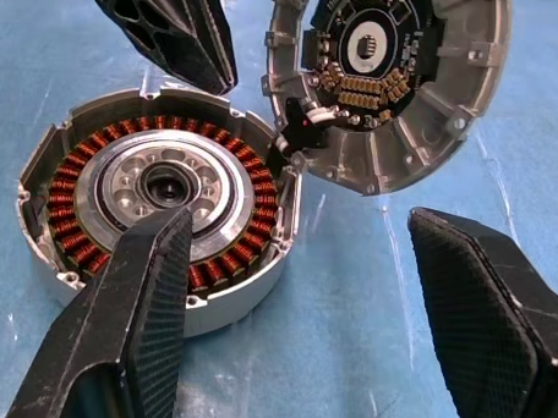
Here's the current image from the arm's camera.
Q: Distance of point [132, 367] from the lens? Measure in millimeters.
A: It's roughly 63 mm from the lens.
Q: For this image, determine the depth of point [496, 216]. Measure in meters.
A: It's about 0.221 m away.
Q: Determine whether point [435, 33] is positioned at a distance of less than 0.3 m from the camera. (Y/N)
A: Y.
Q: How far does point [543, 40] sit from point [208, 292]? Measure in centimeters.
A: Best guess: 31.3 cm.
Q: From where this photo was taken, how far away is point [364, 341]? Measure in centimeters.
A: Somewhere near 17.1 cm.
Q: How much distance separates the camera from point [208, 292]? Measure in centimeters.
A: Maybe 14.6 cm.
